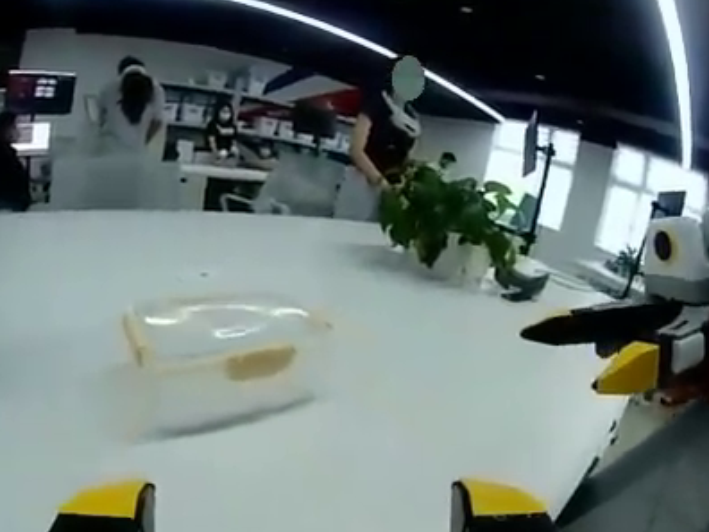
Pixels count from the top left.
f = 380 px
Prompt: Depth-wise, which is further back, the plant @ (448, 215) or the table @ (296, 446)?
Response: The plant.

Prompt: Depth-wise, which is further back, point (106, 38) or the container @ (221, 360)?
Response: Point (106, 38).

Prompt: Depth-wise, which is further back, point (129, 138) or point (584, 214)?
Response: Point (584, 214).

